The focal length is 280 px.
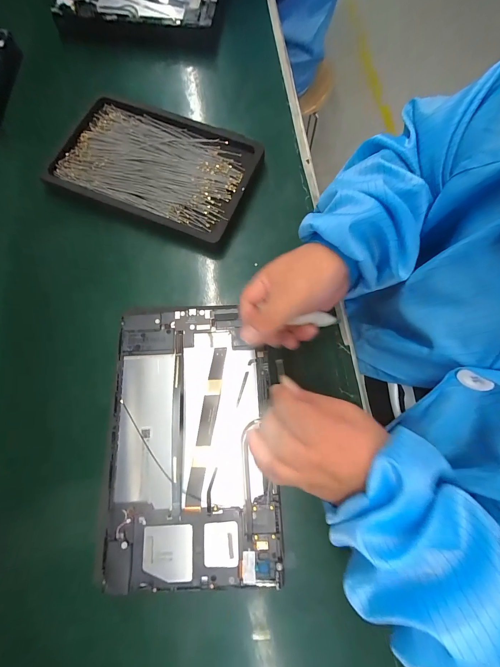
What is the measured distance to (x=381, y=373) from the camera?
0.915 ft

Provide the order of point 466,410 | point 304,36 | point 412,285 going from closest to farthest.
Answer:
point 466,410
point 412,285
point 304,36

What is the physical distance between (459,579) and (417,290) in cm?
18.6

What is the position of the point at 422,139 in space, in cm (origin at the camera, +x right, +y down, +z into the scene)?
(14.0, -15.7, 22.8)

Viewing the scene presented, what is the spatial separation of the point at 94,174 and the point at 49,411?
0.946 feet

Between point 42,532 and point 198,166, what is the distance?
0.423 metres

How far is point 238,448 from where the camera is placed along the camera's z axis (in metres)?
0.265

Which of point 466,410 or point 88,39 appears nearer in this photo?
point 466,410

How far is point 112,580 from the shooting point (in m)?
0.240

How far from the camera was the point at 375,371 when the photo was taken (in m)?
0.288

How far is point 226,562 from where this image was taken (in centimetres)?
24.4

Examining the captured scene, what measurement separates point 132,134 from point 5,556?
18.65 inches

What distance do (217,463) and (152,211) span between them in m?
0.288

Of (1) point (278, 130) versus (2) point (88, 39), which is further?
(2) point (88, 39)

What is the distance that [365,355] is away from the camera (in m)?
0.303

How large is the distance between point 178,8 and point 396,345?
0.566 metres

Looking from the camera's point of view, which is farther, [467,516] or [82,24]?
[82,24]

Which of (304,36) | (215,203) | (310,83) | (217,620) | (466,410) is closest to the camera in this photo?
(466,410)

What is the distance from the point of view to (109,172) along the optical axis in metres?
0.349

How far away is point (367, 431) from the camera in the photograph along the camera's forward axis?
20.3 centimetres

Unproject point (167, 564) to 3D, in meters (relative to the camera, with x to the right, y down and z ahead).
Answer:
(-0.069, 0.194, 0.245)

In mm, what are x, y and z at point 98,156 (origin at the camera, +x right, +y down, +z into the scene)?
(-192, -224, 353)

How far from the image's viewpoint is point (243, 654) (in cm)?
24.8
